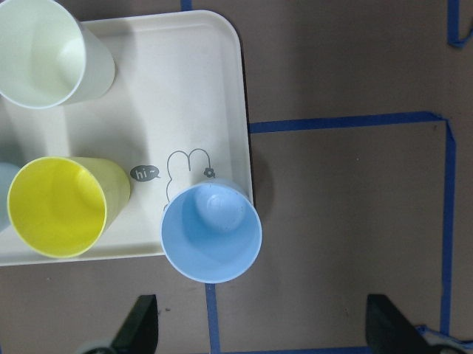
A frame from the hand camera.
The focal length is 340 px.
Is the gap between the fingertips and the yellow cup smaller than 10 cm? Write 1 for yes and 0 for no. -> 0
